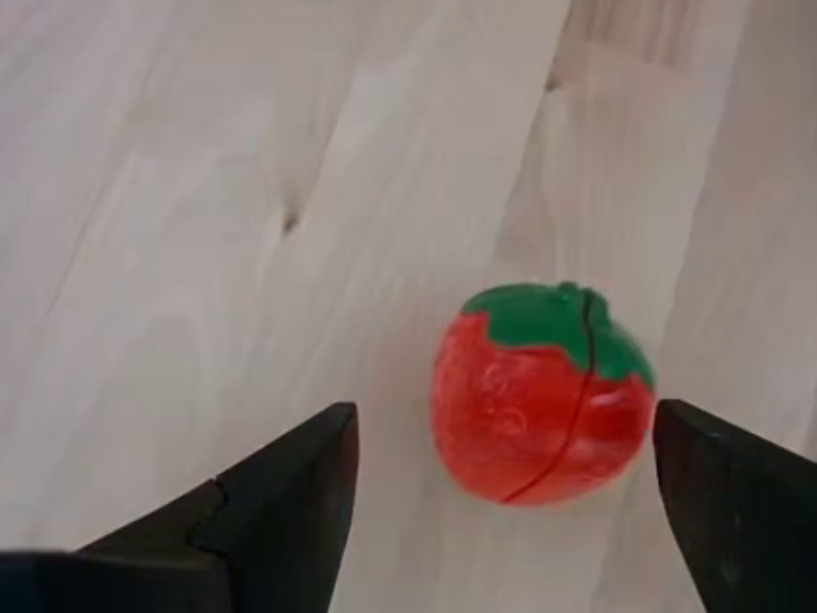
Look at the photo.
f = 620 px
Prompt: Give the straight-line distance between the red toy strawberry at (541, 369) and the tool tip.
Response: 1.5 centimetres in a straight line.

